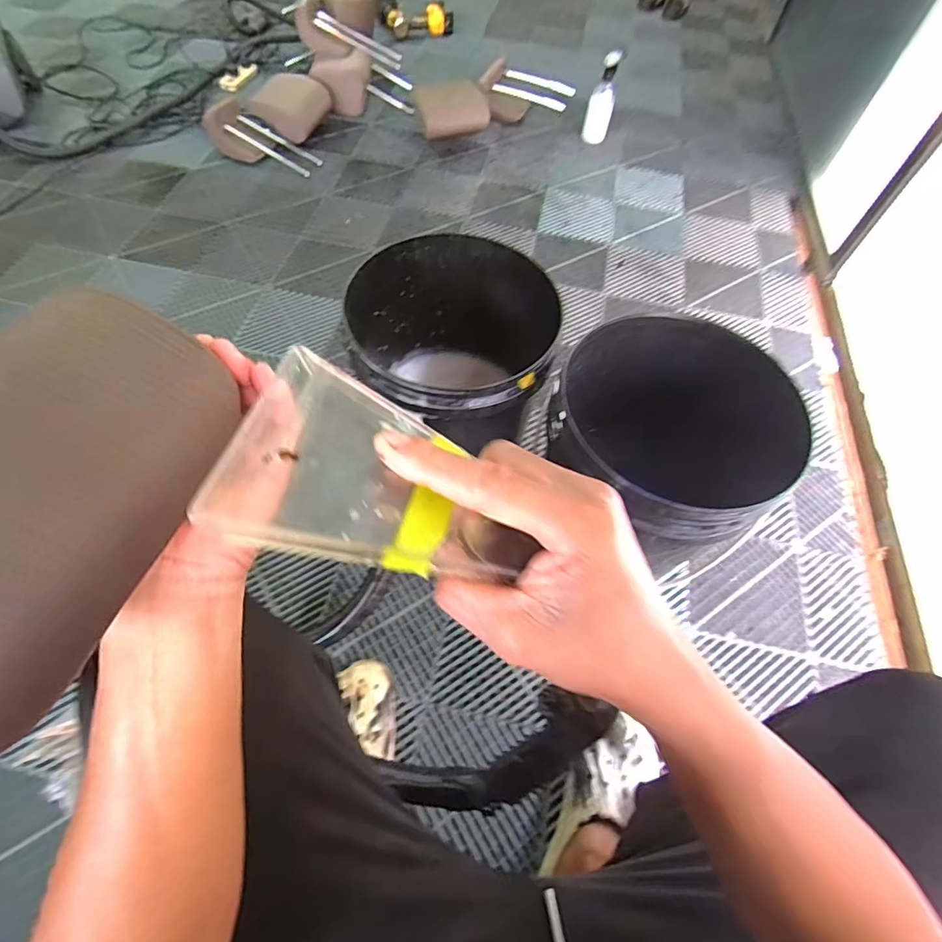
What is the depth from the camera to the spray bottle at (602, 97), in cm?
150.8
